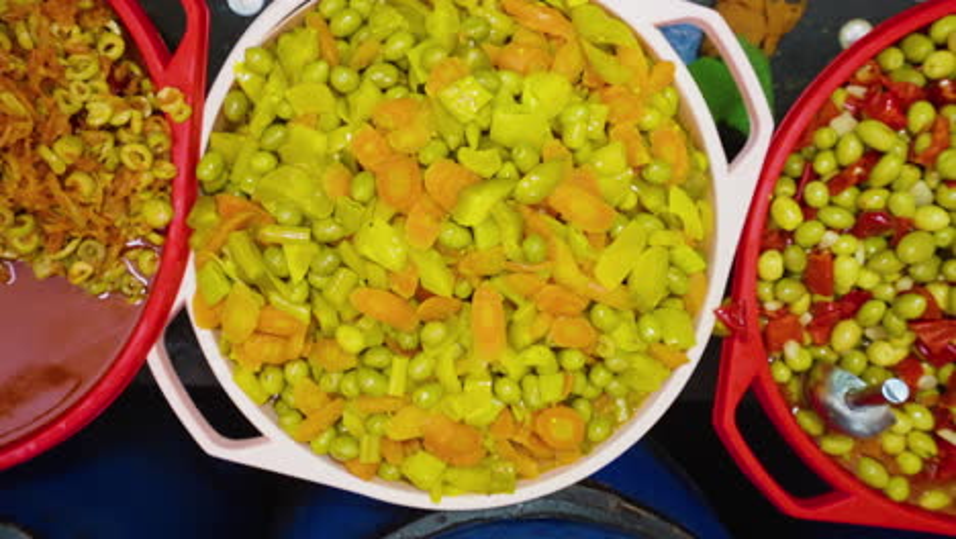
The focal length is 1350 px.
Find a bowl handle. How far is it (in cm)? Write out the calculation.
Location: (207, 431)
Endpoints: (148, 362), (299, 474)
Apparent size = √((299 − 148)² + (474 − 362)²) = 188 px
Physical size ≈ 13.1 cm
Distance = focal length × physical size ÷ apparent size = 1350 × 13.1 ÷ 188 = 94.1 cm
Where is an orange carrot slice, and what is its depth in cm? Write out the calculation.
Location: (489, 323)
Endpoints: (487, 284), (491, 360)
Apparent size = √((491 − 487)² + (360 − 284)²) = 76 px
Physical size ≈ 4.9 cm
Distance = focal length × physical size ÷ apparent size = 1350 × 4.9 ÷ 76 = 87.0 cm
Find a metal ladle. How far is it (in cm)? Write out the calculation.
Location: (858, 403)
Endpoints: (814, 395), (905, 401)
Apparent size = √((905 − 814)² + (401 − 395)²) = 91 px
Physical size ≈ 6.6 cm
Distance = focal length × physical size ÷ apparent size = 1350 × 6.6 ÷ 91 = 97.9 cm
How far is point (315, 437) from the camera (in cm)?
94.0
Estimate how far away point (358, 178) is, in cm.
87.6
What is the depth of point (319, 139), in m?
0.890
